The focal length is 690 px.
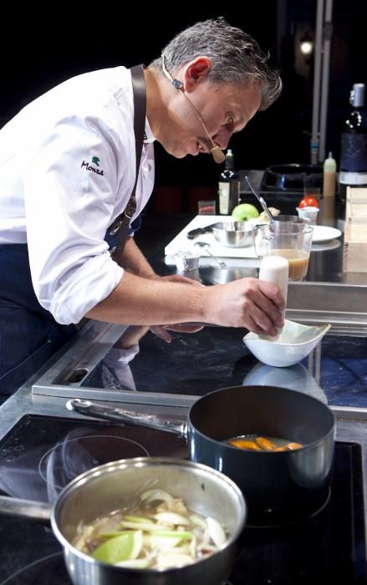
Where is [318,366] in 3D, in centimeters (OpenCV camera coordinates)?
(29, 16, 146)

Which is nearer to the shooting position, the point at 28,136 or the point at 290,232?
the point at 28,136

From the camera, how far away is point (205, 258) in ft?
7.35

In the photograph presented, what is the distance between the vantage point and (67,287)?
1.29 m

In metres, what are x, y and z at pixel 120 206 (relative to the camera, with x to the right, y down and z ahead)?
(-0.14, -0.20, 1.58)

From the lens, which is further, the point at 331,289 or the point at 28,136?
the point at 331,289

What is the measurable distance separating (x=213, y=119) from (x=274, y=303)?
485mm

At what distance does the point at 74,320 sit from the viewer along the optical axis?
1307 millimetres

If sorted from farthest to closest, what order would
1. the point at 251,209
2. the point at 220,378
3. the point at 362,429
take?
1. the point at 251,209
2. the point at 220,378
3. the point at 362,429

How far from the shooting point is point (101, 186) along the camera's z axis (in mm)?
1356

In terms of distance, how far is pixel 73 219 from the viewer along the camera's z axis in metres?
1.29

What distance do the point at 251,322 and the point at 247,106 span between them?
1.78 feet

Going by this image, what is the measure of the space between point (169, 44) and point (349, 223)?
93cm

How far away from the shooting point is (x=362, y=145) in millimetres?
3006

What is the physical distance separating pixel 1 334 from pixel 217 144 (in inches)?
27.5

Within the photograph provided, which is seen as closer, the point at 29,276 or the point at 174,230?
the point at 29,276

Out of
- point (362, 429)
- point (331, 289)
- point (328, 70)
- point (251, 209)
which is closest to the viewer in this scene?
point (362, 429)

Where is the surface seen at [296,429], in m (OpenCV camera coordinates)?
(0.17, 0.21, 1.05)

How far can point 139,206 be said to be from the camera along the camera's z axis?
74.0 inches

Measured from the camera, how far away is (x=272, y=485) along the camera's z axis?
2.81 feet

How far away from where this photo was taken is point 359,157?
10.1 feet

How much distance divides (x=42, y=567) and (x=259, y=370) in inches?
28.1

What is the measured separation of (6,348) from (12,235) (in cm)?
28
